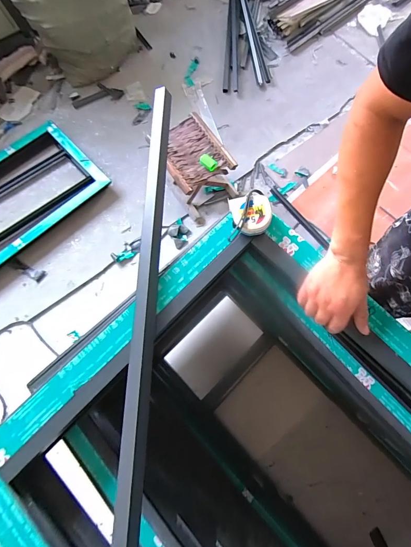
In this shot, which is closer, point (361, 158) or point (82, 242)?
point (361, 158)

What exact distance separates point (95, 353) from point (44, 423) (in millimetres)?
105

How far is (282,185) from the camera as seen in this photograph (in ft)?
4.61

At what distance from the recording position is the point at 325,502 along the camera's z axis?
1.09 meters

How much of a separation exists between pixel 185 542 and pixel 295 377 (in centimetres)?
84.0

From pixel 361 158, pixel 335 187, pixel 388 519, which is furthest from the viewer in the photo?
pixel 335 187

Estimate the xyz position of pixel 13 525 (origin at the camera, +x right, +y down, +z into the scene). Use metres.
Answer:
(-0.232, 0.306, 0.474)

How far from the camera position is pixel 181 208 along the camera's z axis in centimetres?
142.1

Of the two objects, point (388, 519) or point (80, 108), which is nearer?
point (388, 519)

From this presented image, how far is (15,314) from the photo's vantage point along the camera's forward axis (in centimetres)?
137.2

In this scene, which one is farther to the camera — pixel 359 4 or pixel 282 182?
pixel 359 4

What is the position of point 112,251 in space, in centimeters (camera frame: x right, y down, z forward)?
(-39.2, -12.3, 142.0)

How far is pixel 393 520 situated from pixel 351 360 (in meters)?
0.97

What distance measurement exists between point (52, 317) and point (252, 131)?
1.27 meters

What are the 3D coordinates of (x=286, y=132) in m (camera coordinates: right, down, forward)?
(0.448, -0.780, 1.493)

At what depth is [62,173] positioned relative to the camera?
5.075 ft

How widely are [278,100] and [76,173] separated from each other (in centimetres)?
113.9

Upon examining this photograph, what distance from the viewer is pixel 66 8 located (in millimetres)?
1241

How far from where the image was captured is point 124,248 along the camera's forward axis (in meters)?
1.41

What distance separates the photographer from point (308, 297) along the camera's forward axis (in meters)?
0.47

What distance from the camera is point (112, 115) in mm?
1613

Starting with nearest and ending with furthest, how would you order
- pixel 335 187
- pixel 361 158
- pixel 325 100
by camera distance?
pixel 361 158
pixel 335 187
pixel 325 100

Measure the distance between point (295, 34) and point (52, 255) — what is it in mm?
1845
